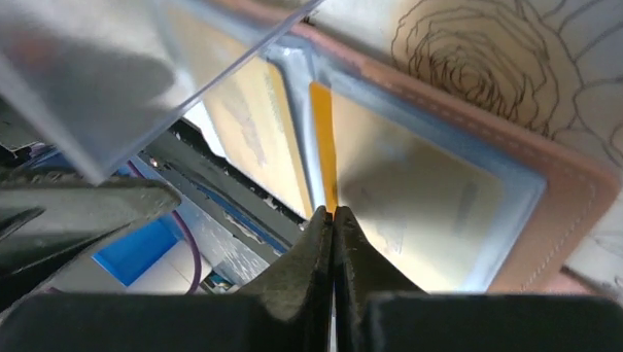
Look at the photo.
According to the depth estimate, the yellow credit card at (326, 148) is thirteen centimetres from the camera.
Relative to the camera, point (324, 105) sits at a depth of twelve centimetres.
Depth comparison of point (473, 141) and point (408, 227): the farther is point (408, 227).
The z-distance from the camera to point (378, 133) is twelve centimetres.
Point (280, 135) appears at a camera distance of fifteen centimetres.
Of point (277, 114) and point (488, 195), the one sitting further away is point (277, 114).
